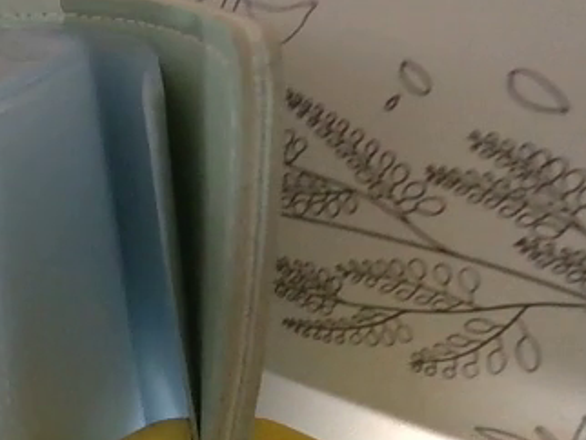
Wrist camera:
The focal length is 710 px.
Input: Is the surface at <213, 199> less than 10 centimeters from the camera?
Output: yes
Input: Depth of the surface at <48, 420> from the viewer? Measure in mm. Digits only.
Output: 91
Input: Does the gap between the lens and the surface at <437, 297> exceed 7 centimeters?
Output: yes
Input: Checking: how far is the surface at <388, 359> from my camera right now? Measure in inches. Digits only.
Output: 4.0
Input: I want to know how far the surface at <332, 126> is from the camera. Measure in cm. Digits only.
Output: 9.1
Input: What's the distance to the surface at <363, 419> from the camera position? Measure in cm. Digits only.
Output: 10.6
